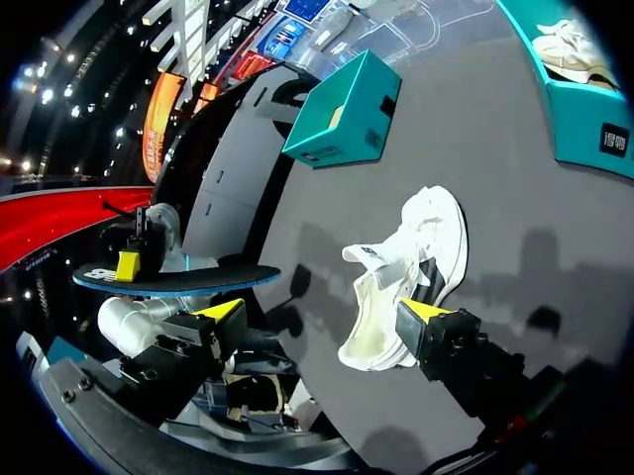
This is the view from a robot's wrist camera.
Not the pixel distance, the real one: how far is the surface at (356, 97) from the surface at (412, 205)?
A. 30 centimeters
B. 62 centimeters
=> A
What's the camera depth reading for the surface at (372, 129)?
A. 80 centimeters
B. 25 centimeters
C. 45 centimeters
D. 14 centimeters
=> C
Under 10 centimeters from the camera, the surface at (220, 326)?
A. No
B. Yes
=> B
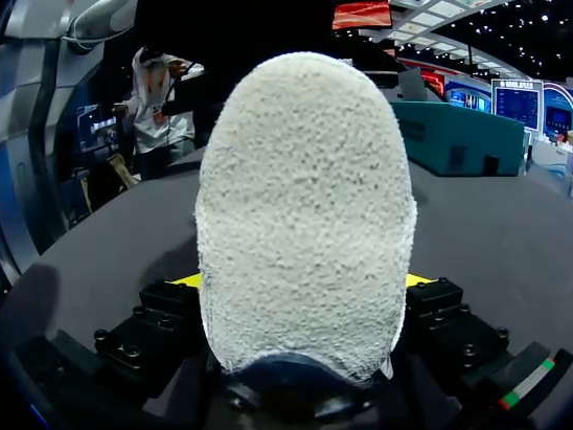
Not the pixel distance, the real one: how far is the surface at (397, 92) from the surface at (427, 110)?
A. 518 centimeters
B. 239 centimeters
=> B
What's the camera depth reading for the surface at (165, 208)?
A. 14 centimeters
B. 28 centimeters
=> B
Under 8.8 centimeters from the camera, the surface at (242, 352)?
A. Yes
B. No
=> A
